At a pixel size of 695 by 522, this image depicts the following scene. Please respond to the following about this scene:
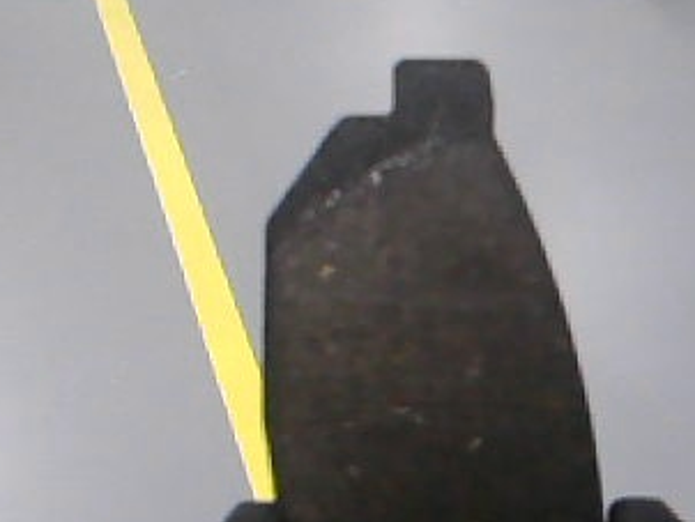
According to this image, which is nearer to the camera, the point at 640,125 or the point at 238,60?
the point at 640,125

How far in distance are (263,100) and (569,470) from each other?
1.890 metres

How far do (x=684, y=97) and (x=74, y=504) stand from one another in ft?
4.076

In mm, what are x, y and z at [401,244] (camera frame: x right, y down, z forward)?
(5, -2, 115)

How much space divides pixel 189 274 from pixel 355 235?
5.057 feet

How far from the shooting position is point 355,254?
4.56 inches

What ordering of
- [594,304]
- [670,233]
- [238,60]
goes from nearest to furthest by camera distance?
[594,304]
[670,233]
[238,60]

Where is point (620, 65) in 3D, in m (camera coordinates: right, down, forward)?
(0.497, -0.359, 2.053)

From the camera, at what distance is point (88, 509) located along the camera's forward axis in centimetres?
134.7

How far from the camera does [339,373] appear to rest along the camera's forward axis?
0.115 m

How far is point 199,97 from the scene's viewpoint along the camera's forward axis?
1.981m

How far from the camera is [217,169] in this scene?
1826mm

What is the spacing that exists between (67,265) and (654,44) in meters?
1.142

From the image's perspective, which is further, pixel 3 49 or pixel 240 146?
pixel 3 49

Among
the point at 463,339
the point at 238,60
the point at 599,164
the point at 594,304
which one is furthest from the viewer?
the point at 238,60

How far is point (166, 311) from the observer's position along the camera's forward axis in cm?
158.4

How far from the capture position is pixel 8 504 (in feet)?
4.461

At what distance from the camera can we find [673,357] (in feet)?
4.931

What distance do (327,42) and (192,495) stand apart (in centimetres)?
102.5

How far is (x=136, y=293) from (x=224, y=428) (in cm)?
28.6

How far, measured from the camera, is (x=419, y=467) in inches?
4.48

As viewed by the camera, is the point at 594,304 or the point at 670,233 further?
the point at 670,233

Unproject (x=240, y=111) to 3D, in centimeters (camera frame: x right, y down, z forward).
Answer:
(-18.0, -25.2, 194.9)
